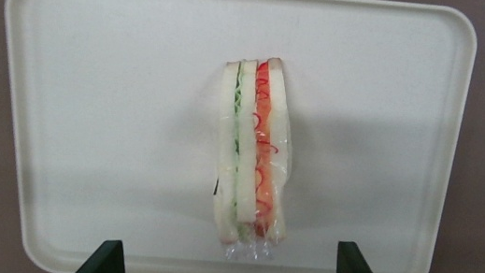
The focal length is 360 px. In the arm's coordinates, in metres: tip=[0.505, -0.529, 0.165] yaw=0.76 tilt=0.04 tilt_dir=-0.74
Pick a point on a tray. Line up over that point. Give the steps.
Tray: at (118, 60)
Where the gripper would land: (240, 190)
Offset right in the image ≈ -0.105 m
Offset up in the image ≈ 0.081 m
Image right, in the arm's axes = (cos(yaw), sin(yaw)) = (cos(0.76), sin(0.76)) = (0.725, 0.689)
Image up, in the arm's axes = (-sin(yaw), cos(yaw)) = (-0.689, 0.725)
Move = offset right × image right + offset up × image up = -0.105 × (0.725, 0.689) + 0.081 × (-0.689, 0.725) = (-0.132, -0.014) m
Goal = tip + move = (0.505, -0.529) + (-0.132, -0.014) = (0.373, -0.543) m
Length of the move = √((-0.132)² + (-0.014)²) = 0.133 m
Lined up to begin with (within 0.02 m)? 0.133 ≥ 0.02, so no
